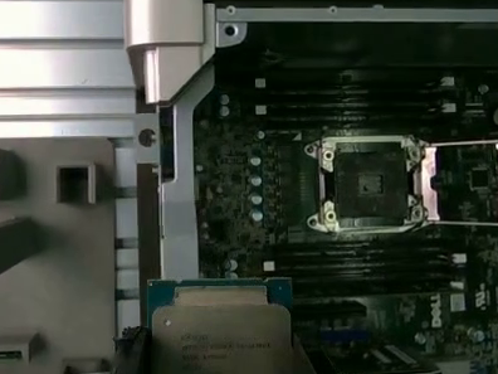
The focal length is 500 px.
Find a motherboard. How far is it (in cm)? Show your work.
Pixel: (375, 188)
Edge pixels: (370, 71), (370, 369)
Apparent size = 369 - 71 = 298 px
Actual size ≈ 21.7 cm
Depth = focal length * actual size / apparent size = 500 * 21.7 / 298 = 36.4 cm
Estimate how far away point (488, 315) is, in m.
0.390
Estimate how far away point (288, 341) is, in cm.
15.0
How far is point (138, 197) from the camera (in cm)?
37.9
